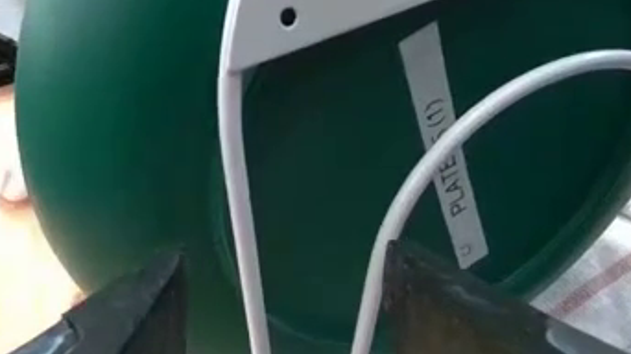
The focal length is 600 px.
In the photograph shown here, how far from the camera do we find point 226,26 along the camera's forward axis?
12.7cm

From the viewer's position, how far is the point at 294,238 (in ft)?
0.59

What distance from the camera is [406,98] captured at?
17.5cm

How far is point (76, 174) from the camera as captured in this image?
0.478 feet

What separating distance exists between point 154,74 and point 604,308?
23.8 centimetres

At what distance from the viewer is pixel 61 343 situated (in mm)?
64

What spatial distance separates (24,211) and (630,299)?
1.283 feet

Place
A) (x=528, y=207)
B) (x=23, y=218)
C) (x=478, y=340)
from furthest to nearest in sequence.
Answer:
(x=23, y=218) → (x=528, y=207) → (x=478, y=340)

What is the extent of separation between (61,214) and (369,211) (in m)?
0.09

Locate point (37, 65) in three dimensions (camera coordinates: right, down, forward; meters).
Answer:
(-0.069, -0.028, 0.140)

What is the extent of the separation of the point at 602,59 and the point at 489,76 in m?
0.03

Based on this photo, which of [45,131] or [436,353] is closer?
[436,353]

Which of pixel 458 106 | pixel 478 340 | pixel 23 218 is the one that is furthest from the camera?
pixel 23 218

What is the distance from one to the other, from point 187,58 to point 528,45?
0.11 meters

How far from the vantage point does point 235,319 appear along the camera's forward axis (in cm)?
17.5

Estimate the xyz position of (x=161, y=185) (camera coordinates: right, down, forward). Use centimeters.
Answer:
(-3.9, 0.2, 14.7)

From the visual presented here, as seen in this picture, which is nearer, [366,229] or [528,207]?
[366,229]

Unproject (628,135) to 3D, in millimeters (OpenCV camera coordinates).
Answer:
(114, -15, 238)

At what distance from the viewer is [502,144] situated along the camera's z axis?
8.44 inches

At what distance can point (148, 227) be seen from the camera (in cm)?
15.1

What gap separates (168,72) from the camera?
137mm

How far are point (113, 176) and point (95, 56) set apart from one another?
0.097 feet

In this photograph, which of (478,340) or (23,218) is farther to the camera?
(23,218)
